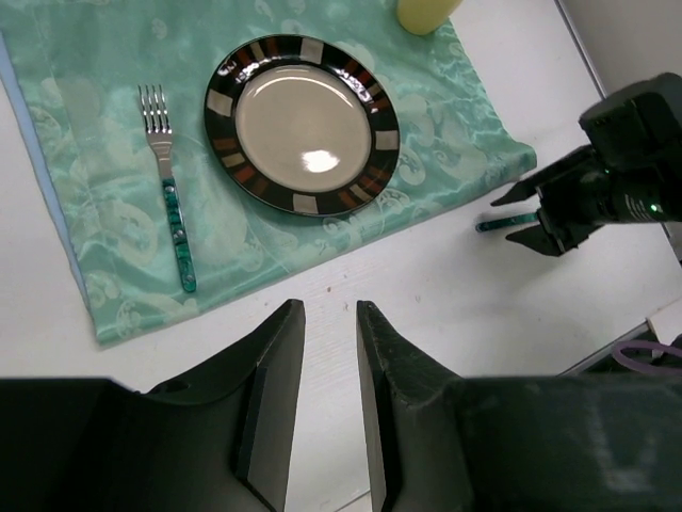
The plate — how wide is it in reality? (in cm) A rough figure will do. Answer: I'd put it at 22 cm.
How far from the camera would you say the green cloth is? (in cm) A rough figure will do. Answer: 42 cm.
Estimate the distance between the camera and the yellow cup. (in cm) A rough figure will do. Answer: Estimated at 54 cm.
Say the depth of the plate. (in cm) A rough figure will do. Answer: 48 cm.
